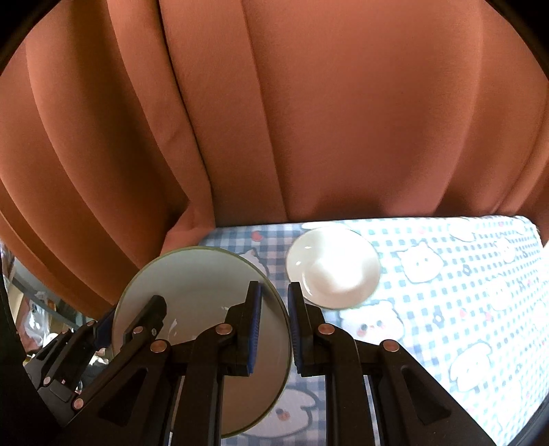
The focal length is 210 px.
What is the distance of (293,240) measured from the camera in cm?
37.7

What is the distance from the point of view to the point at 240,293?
0.132m

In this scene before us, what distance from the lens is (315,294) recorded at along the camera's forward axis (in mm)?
275

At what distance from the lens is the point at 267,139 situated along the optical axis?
0.253 meters

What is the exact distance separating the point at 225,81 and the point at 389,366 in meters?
0.262

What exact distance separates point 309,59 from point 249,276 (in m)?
0.233

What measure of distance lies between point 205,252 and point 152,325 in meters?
0.061

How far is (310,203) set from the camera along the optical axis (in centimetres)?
36.9

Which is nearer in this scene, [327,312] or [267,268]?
[327,312]

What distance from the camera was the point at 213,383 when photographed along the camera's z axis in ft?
0.163

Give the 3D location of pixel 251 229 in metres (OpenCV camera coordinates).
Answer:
(-0.041, -0.012, 0.400)

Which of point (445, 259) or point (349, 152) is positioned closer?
point (349, 152)

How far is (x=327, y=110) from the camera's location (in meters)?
0.227

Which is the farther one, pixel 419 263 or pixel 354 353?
pixel 419 263

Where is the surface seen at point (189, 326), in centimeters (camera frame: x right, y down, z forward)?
(-6.3, 6.9, 14.0)

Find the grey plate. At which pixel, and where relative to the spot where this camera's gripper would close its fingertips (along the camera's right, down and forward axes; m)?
(192, 302), offset (-0.061, 0.013, 0.015)

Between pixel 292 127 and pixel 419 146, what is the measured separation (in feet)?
0.686

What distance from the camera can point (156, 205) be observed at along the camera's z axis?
15.21 inches
